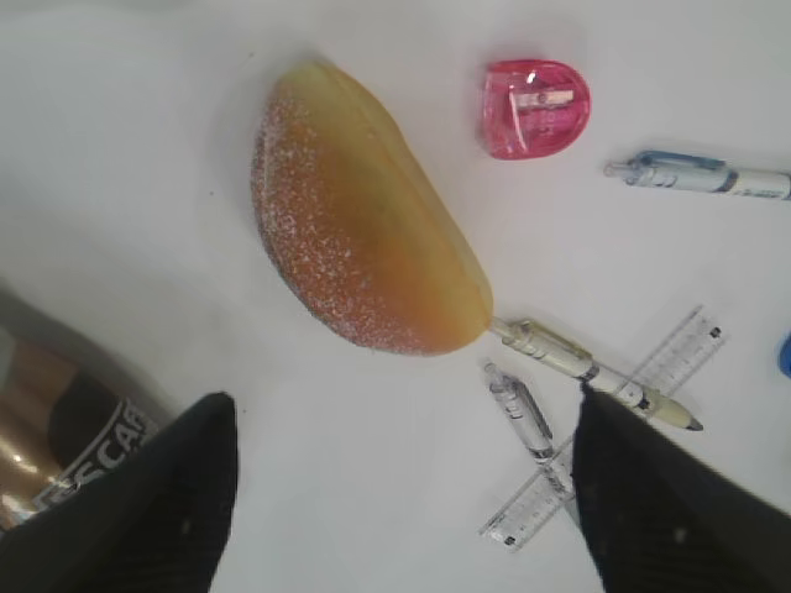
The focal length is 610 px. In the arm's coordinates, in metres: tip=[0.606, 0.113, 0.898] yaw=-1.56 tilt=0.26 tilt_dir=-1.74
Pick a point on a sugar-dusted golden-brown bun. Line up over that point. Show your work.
Sugar-dusted golden-brown bun: at (363, 241)
Going straight down, the gripper lands at: (344, 284)
Offset right in the picture ≈ 0.006 m
Offset up in the picture ≈ 0.013 m
Picture right, in the arm's axes = (cos(yaw), sin(yaw)) = (cos(-1.56), sin(-1.56)) = (0.011, -1.000)
Picture up, in the arm's axes = (-sin(yaw), cos(yaw)) = (1.000, 0.011)
Move = offset right × picture right + offset up × picture up = 0.006 × (0.011, -1.000) + 0.013 × (1.000, 0.011) = (0.013, -0.006) m
Target = tip + move = (0.606, 0.113) + (0.013, -0.006) = (0.619, 0.107) m
Distance to move = √(0.013² + (-0.006)²) = 0.014 m
Already lined up (within 0.02 m)? 0.014 < 0.02, so yes
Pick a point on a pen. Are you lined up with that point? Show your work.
Pen: at (655, 167)
Going straight down, the gripper lands at: (344, 284)
Offset right in the picture ≈ 0.143 m
Offset up in the picture ≈ 0.016 m
Picture right, in the arm's axes = (cos(yaw), sin(yaw)) = (cos(-1.56), sin(-1.56)) = (0.011, -1.000)
Picture up, in the arm's axes = (-sin(yaw), cos(yaw)) = (1.000, 0.011)
Move = offset right × picture right + offset up × picture up = 0.143 × (0.011, -1.000) + 0.016 × (1.000, 0.011) = (0.018, -0.143) m
Target = tip + move = (0.606, 0.113) + (0.018, -0.143) = (0.624, -0.030) m
Distance to move = √(0.018² + (-0.143)²) = 0.144 m
Lined up (within 0.02 m)? 0.144 ≥ 0.02, so no
